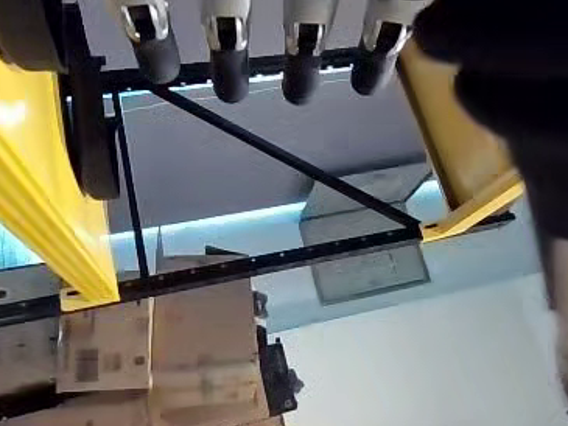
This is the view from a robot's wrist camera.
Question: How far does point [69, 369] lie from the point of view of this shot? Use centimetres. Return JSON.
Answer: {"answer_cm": 111.4}

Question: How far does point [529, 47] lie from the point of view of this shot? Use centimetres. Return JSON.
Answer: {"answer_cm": 7.6}

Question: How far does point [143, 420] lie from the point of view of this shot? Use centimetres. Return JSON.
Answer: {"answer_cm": 140.6}

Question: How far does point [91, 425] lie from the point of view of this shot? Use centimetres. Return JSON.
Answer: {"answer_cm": 137.2}

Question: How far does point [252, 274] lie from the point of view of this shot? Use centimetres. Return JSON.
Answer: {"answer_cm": 75.6}

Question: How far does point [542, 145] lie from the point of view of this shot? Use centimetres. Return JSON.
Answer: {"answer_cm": 8.3}

